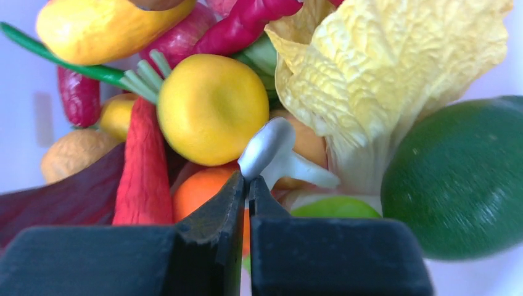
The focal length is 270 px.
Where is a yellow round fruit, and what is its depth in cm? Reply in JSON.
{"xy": [210, 108], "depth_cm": 15.4}
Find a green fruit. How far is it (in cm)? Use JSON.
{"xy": [457, 179], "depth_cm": 11.2}
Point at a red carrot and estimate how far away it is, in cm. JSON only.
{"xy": [142, 172], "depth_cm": 17.4}
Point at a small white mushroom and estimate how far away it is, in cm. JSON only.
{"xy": [269, 148], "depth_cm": 13.5}
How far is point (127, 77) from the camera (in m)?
0.194
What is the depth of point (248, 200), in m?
0.120
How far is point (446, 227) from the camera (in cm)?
11.6
